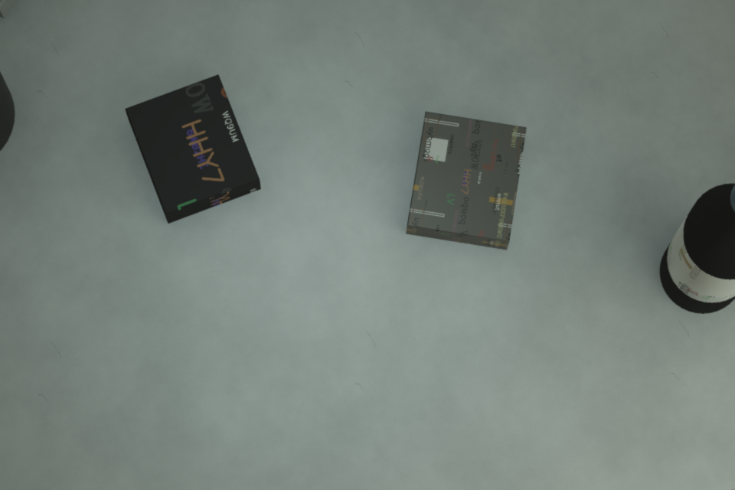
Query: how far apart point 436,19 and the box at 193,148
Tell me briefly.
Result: Approximately 21 cm.
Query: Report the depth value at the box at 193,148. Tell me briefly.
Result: About 163 cm from the camera.
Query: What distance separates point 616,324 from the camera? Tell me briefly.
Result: 164 cm from the camera.
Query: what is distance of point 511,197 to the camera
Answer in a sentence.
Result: That's 163 cm.
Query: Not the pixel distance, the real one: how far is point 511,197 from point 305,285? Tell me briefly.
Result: roughly 16 cm
